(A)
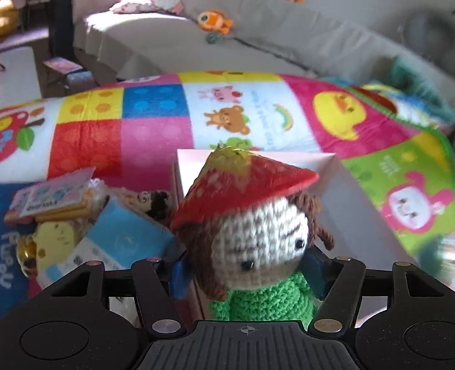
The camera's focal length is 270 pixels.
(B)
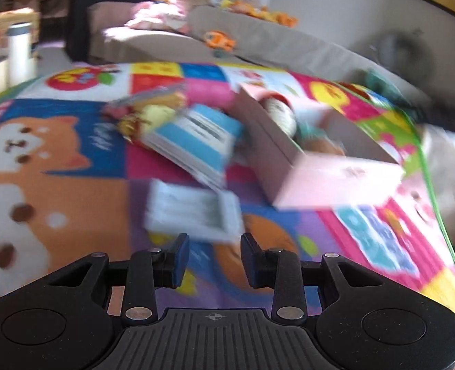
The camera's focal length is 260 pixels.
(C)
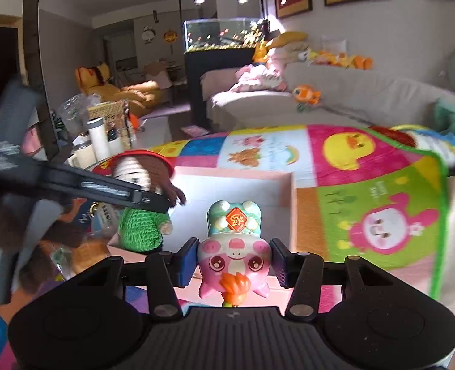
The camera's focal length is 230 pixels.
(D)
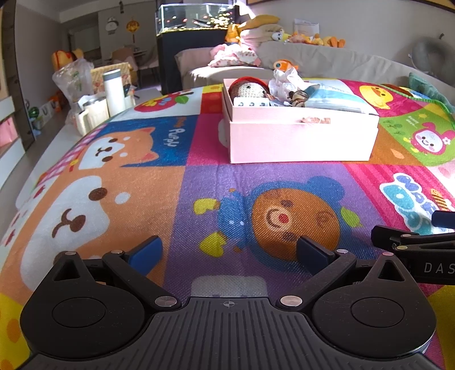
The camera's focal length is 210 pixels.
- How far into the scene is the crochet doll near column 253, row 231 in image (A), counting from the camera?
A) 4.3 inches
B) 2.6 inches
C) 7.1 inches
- A) 4.3 inches
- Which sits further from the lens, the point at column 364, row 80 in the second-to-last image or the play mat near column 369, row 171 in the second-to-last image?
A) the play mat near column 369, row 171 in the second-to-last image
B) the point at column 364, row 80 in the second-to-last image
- B) the point at column 364, row 80 in the second-to-last image
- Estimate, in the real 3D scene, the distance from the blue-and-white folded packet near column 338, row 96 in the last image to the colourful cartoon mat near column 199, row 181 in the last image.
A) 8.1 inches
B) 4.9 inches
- A) 8.1 inches
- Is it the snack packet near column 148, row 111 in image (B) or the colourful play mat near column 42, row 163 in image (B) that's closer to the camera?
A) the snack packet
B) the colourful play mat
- B) the colourful play mat
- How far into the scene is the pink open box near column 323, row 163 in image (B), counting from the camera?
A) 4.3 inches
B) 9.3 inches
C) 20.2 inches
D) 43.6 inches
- B) 9.3 inches
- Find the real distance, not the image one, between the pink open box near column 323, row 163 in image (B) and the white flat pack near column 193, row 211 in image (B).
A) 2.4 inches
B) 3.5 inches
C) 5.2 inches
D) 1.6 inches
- C) 5.2 inches
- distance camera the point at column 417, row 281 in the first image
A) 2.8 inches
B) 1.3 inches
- A) 2.8 inches
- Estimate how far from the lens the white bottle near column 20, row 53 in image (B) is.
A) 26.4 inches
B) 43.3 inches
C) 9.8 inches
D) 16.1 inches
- D) 16.1 inches
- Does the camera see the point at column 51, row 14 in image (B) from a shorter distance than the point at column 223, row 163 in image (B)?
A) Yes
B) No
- B) No
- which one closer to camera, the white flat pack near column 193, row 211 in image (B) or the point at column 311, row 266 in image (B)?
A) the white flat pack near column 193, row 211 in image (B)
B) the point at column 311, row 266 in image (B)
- B) the point at column 311, row 266 in image (B)
